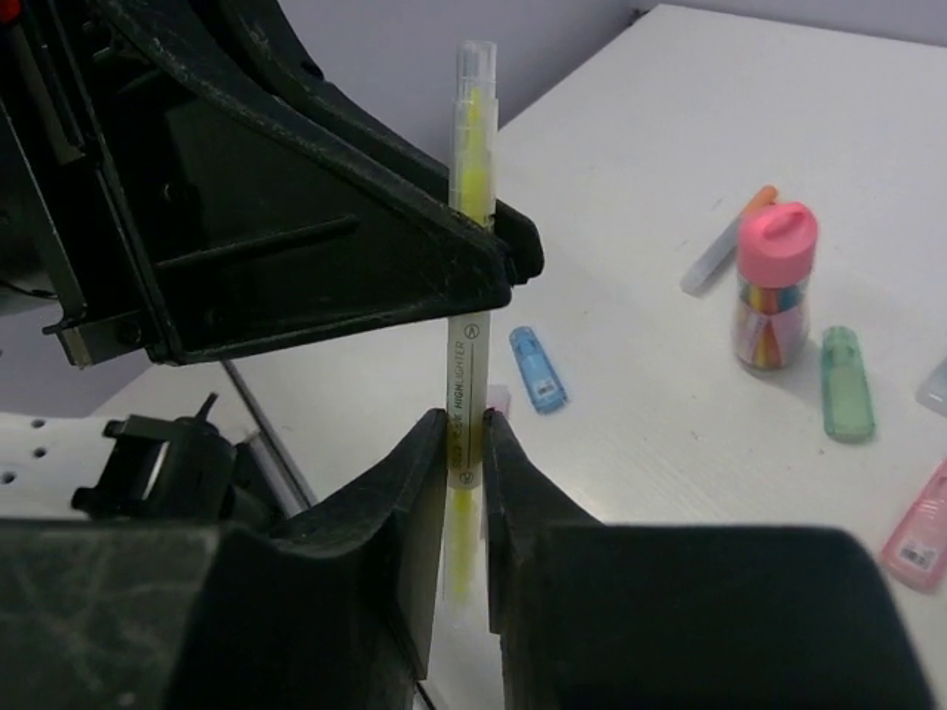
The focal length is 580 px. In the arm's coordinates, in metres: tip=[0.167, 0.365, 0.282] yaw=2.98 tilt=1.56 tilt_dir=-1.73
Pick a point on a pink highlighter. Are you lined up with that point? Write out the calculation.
Pink highlighter: pixel (915, 550)
Where the gripper would land, going straight down: (463, 425)
Offset right in the image ≈ 0.155 m
Offset up in the image ≈ 0.034 m, after correcting for the viewing angle (in raw pixels, the point is below the landing spot)
Image right, in the arm's axes = (cos(yaw), sin(yaw)) = (cos(2.98), sin(2.98)) = (-0.987, 0.161)
Image up, in the arm's axes = (-sin(yaw), cos(yaw)) = (-0.161, -0.987)
Move = offset right × image right + offset up × image up = 0.155 × (-0.987, 0.161) + 0.034 × (-0.161, -0.987) = (-0.158, -0.009) m
New position = tip + move = (0.167, 0.365) + (-0.158, -0.009) = (0.009, 0.356) m
Distance to move = √((-0.158)² + (-0.009)²) = 0.158 m
Lined up (within 0.02 m)? 0.158 ≥ 0.02, so no
